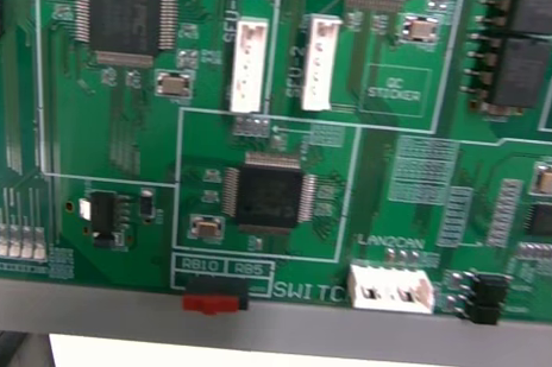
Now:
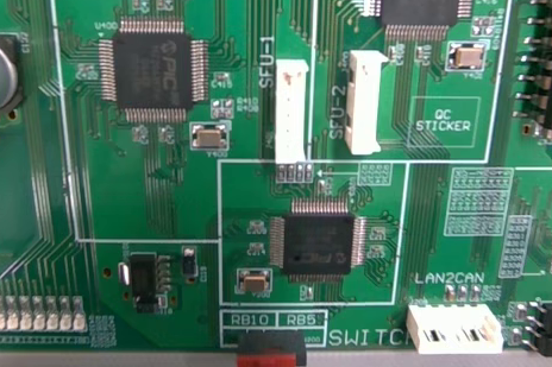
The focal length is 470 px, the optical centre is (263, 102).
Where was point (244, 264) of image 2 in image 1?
[198, 210]
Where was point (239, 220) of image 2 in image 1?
[196, 167]
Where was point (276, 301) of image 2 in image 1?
[226, 248]
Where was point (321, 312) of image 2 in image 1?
[268, 264]
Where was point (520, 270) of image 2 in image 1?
[458, 240]
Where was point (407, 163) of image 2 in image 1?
[358, 126]
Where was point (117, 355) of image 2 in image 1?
[73, 288]
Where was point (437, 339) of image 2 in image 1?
[373, 297]
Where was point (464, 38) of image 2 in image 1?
[419, 11]
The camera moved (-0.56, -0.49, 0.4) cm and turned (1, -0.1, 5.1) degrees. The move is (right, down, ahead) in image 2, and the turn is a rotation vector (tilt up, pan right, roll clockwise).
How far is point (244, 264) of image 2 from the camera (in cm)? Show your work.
Match in image 1: (198, 210)
Lens distortion: small
With the camera's turn undone = (198, 210) rotated by (-1, 0.1, -5.1) degrees = (209, 224)
Disparity in y = 224 - 264 = -40 px
Pixels from centre = 224 - 102 = 122 px
Depth = (focal length * move down - pixels from centre * move ahead) / disparity = (470 * (-0.49) - 122 * 0.4) / (-40) = (-230.3 - 48.8) / (-40) = -279.1 / (-40) = 7.0 cm
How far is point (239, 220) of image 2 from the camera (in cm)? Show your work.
Match in image 1: (196, 167)
Lens distortion: small
With the camera's turn undone = (196, 167) rotated by (-1, 0.1, -5.1) degrees = (203, 181)
Disparity in y = 181 - 220 = -39 px
Pixels from centre = 181 - 102 = 79 px
Depth = (focal length * move down - pixels from centre * move ahead) / disparity = (470 * (-0.49) - 79 * 0.4) / (-39) = (-230.3 - 31.6) / (-39) = -261.9 / (-39) = 6.7 cm
